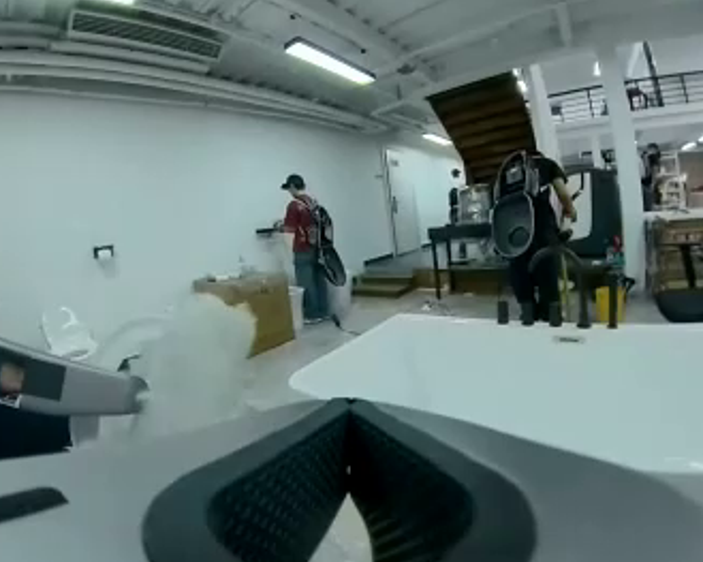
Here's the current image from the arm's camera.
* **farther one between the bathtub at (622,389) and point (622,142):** Point (622,142).
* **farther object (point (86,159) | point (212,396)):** Point (86,159).
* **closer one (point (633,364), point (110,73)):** Point (633,364).
